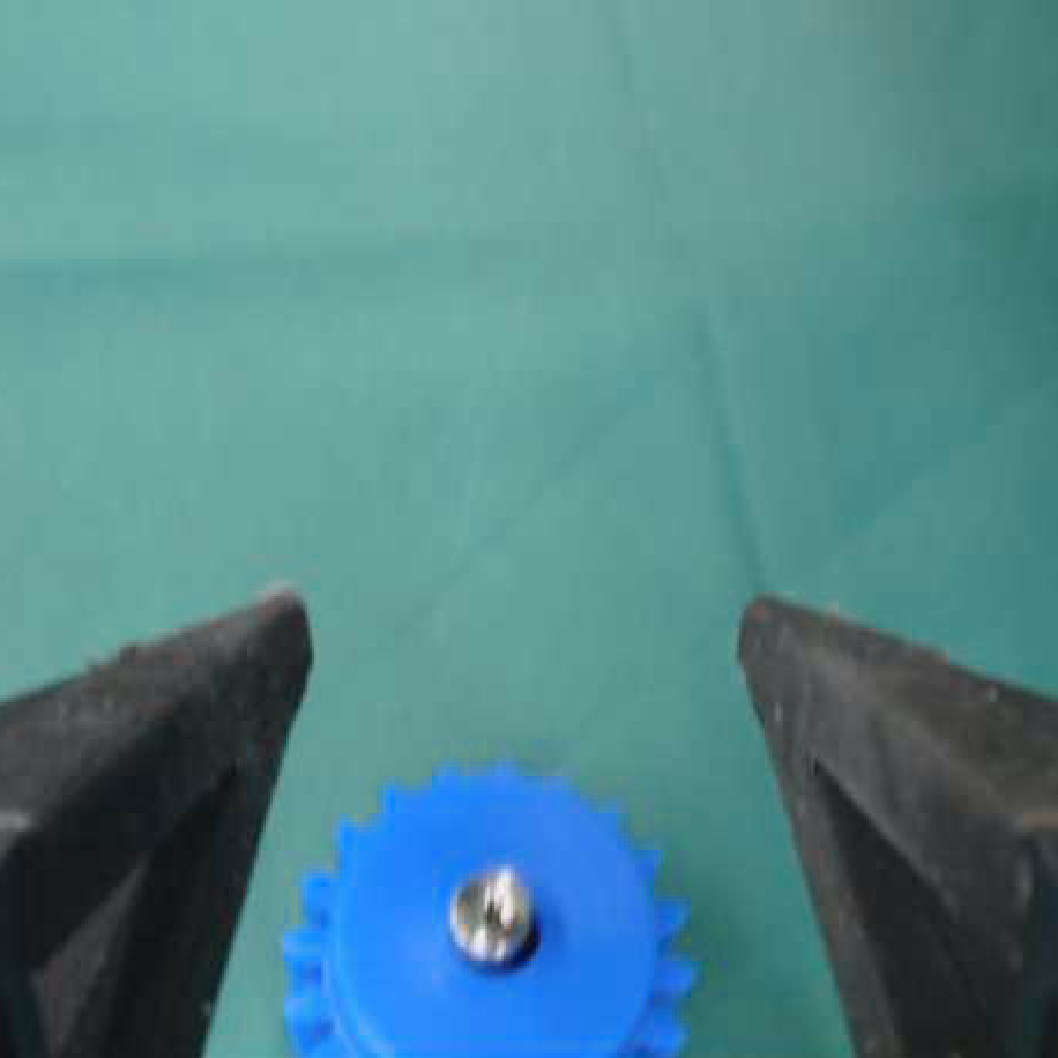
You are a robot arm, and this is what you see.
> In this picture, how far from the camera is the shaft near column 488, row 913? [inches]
Seen from the camera, the shaft near column 488, row 913 lies at a depth of 8.6 inches.
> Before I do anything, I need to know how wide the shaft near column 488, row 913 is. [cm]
A gripper closing on the shaft near column 488, row 913 needs an opening of about 1.2 centimeters.
